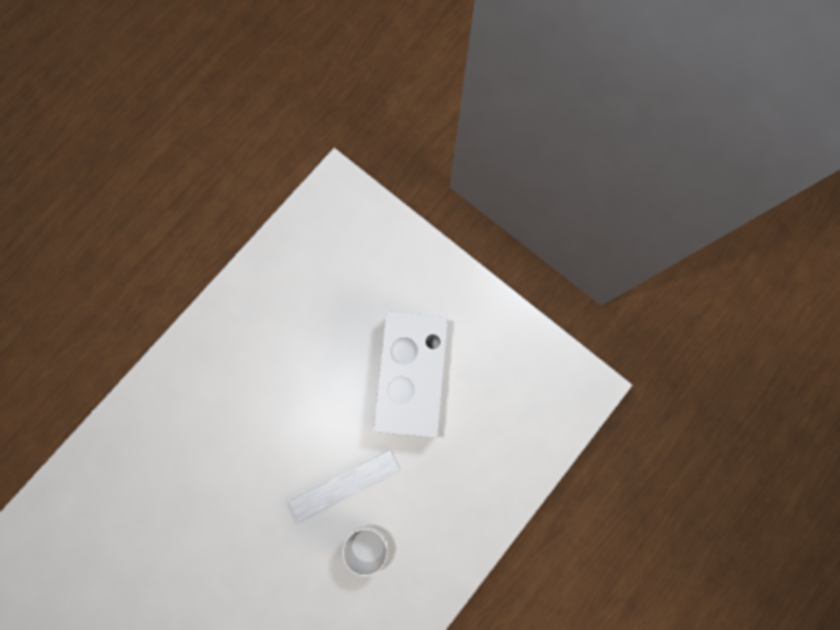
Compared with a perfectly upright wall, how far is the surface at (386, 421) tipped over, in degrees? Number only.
90
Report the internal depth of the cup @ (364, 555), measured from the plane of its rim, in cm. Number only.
4
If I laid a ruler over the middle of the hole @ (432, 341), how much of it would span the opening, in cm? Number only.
2
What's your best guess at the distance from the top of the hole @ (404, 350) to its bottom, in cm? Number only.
1
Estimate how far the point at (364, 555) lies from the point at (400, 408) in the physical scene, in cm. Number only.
19
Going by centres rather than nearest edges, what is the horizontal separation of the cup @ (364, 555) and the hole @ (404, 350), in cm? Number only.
24
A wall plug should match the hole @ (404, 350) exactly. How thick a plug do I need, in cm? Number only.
3
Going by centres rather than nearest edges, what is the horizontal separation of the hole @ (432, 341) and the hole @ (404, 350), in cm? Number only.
4
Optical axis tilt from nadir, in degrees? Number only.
10
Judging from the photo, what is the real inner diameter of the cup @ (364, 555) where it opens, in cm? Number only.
5
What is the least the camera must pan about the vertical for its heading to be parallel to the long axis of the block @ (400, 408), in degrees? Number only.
5
